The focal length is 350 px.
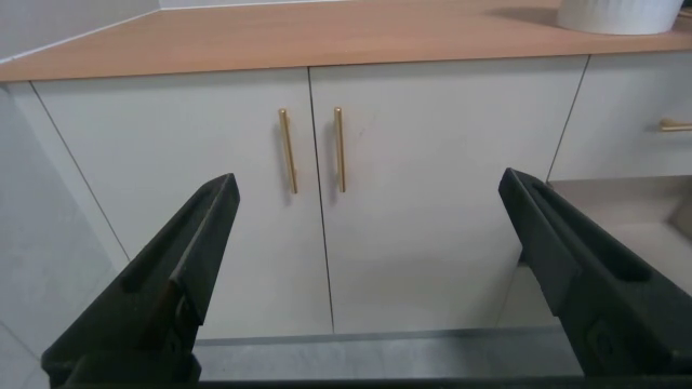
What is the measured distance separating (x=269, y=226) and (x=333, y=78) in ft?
0.877

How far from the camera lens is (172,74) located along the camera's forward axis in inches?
17.21

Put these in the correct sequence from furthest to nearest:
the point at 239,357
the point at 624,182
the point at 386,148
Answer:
the point at 239,357, the point at 624,182, the point at 386,148

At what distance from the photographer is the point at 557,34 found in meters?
0.463

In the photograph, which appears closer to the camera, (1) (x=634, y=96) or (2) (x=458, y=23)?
(1) (x=634, y=96)

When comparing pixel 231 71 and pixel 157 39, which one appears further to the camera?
pixel 157 39

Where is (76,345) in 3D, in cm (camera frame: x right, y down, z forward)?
(-4.7, 2.6, 6.2)

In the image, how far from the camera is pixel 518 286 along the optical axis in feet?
2.330

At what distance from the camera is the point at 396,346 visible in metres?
0.833

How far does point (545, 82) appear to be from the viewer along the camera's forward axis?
0.460m

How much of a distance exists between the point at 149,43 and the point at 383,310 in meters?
0.628

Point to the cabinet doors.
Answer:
[314, 162]

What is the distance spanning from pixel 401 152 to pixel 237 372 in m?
0.634

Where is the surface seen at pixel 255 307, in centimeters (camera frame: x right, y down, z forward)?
(-18.0, 22.1, 71.1)

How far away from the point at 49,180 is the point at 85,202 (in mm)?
58

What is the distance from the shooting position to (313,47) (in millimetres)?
453

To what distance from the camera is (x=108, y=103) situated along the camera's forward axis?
457 millimetres

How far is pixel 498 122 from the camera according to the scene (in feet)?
1.616
